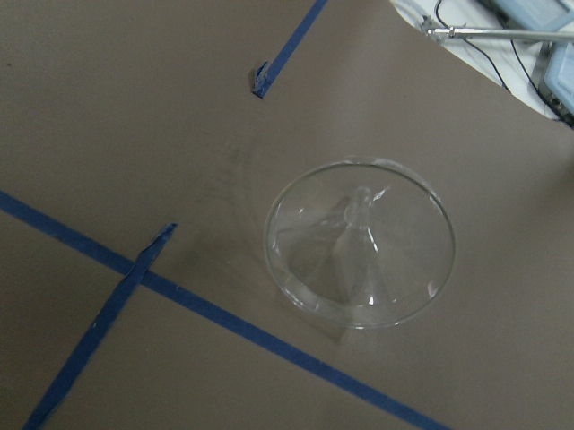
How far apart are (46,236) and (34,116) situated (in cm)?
8.1

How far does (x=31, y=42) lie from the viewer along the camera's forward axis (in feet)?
0.923

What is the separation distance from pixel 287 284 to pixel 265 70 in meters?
0.185

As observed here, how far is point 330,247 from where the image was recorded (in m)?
0.302

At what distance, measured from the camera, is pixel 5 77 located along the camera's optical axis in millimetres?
264

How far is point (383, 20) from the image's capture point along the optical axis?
447 mm

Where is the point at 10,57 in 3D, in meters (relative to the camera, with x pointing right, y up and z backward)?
(-0.181, 0.105, -0.271)

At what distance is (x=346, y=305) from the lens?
287 millimetres

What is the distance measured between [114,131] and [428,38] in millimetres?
358

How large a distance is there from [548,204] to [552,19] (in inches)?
22.54

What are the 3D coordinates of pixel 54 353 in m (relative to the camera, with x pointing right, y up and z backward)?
(-0.120, -0.070, -0.215)

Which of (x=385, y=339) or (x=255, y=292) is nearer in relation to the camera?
(x=255, y=292)

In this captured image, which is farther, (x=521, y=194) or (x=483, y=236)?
(x=521, y=194)

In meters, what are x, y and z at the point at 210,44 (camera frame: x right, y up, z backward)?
(-0.063, 0.141, -0.340)

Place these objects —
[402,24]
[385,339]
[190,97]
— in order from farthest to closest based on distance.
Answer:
[402,24]
[190,97]
[385,339]

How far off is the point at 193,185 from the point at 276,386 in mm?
139

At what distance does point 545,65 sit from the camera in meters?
0.752

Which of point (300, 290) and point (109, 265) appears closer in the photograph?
point (109, 265)

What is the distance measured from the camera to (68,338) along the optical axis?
0.721ft

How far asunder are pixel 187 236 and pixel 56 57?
0.155 m

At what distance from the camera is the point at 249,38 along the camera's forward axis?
0.359 meters

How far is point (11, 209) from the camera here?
23.4 cm

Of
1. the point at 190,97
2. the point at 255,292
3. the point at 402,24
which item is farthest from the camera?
the point at 402,24
